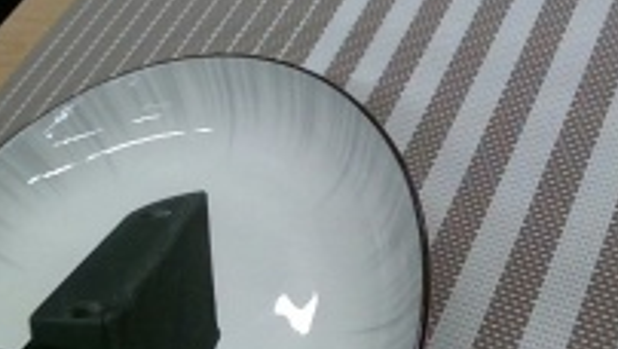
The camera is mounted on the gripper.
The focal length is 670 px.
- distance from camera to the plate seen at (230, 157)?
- 0.231 m
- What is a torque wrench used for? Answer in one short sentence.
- It tightens bolts or nuts to a set torque.
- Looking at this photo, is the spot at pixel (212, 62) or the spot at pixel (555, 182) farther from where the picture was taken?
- the spot at pixel (212, 62)
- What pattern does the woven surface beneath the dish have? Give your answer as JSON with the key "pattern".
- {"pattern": "stripes"}
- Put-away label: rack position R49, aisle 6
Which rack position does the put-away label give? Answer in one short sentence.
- The label gives rack position R49.
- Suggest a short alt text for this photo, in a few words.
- Dark gripper finger over a pale plate
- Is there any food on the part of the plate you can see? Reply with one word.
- No
